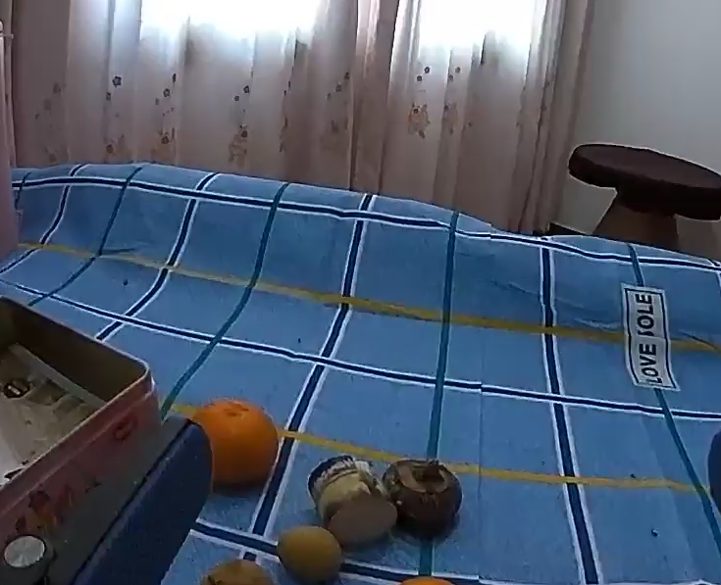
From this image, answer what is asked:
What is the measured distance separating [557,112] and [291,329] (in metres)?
2.210

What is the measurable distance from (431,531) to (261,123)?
1281mm

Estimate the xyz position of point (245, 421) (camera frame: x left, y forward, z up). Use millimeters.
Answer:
(57, 289, -64)

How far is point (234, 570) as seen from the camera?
21.8cm

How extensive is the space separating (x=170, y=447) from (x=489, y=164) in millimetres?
2186

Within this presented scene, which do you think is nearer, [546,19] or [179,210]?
[179,210]

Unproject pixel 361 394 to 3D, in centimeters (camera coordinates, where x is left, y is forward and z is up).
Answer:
(0.0, 36.9, -6.3)

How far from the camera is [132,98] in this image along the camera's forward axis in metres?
1.126

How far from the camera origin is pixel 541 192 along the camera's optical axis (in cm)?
243.5

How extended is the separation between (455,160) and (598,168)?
20.03 inches

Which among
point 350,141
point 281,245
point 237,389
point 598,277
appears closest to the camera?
point 237,389

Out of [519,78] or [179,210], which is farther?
[519,78]

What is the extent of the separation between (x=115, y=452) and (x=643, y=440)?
29.7 cm

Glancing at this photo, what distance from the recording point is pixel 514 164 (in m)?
2.199

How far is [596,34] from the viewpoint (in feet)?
7.582

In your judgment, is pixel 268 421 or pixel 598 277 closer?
pixel 268 421

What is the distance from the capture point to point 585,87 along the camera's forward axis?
2.409 m

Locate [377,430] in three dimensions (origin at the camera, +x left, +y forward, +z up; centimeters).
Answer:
(-0.8, 33.9, -7.9)

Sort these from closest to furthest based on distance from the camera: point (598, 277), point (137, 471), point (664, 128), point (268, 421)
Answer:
point (137, 471)
point (268, 421)
point (598, 277)
point (664, 128)

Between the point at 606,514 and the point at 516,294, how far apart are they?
0.686ft

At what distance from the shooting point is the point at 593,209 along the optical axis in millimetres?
2409

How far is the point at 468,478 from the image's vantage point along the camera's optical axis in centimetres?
30.5

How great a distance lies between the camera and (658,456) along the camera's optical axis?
0.317 m
